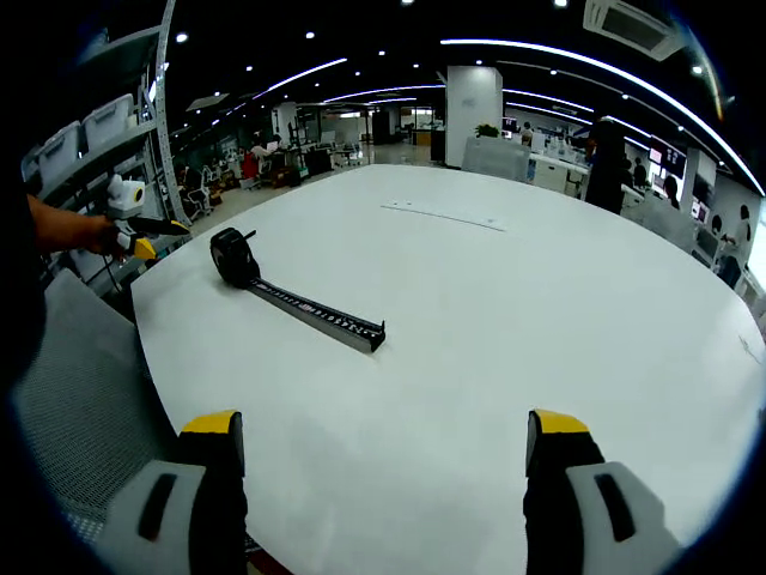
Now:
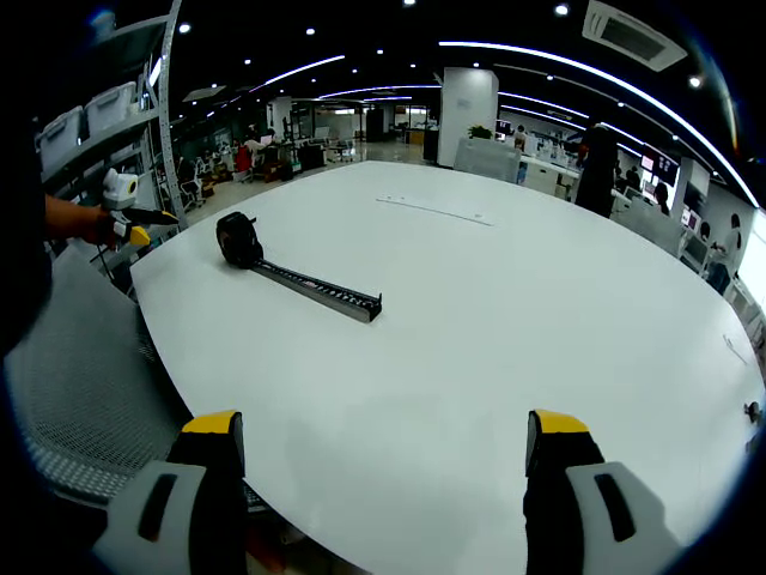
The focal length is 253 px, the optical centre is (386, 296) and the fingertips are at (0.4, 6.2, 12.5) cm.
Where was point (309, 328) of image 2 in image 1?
[306, 359]
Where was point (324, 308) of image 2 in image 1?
[323, 336]
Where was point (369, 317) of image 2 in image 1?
[371, 348]
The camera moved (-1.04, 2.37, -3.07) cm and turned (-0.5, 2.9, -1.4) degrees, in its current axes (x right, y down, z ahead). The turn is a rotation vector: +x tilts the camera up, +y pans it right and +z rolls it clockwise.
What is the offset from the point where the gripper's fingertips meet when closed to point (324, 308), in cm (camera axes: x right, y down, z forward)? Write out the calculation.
Same point in image 1: (323, 336)
Lens distortion: small
Corrected for the turn = (323, 336) rotated by (0.5, -2.9, 1.4) degrees = (308, 333)
Shift in y = 333 - 308 = 25 px
Pixels from centre = 333 - 296 = 37 px
Depth = (focal length × move down - pixels from centre × move ahead) / shift = (253 × 2.37 - 37 × (-3.07)) / 25 = (599.61 - (-113.59)) / 25 = 713.2 / 25 = 28.5 cm
Right of the camera = (x - centre x) × depth / focal length = (324 - 386) × 28.5 / 253 = -7.0 cm
Down from the camera = (y - centre y) × depth / focal length = (308 - 296) × 28.5 / 253 = 1.4 cm
Offset = (right, down, depth) - fingertips = (-7.0, 1.4, 28.5) - (0.4, 6.2, 12.5) = (-7.4, -4.8, 16.0) cm
Between the fingers? no
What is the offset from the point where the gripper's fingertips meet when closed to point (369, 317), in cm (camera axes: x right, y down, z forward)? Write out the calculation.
Same point in image 1: (371, 348)
Lens distortion: small
Corrected for the turn = (371, 348) rotated by (0.5, -2.9, 1.4) degrees = (357, 345)
Shift in y = 345 - 317 = 28 px
Pixels from centre = 345 - 296 = 49 px
Depth = (focal length × move down - pixels from centre × move ahead) / shift = (253 × 2.37 - 49 × (-3.07)) / 28 = (599.61 - (-150.43)) / 28 = 750.04 / 28 = 26.8 cm
Right of the camera = (x - centre x) × depth / focal length = (369 - 386) × 26.8 / 253 = -1.8 cm
Down from the camera = (y - centre y) × depth / focal length = (317 - 296) × 26.8 / 253 = 2.2 cm
Offset = (right, down, depth) - fingertips = (-1.8, 2.2, 26.8) - (0.4, 6.2, 12.5) = (-2.2, -4.0, 14.3) cm
Between the fingers? no
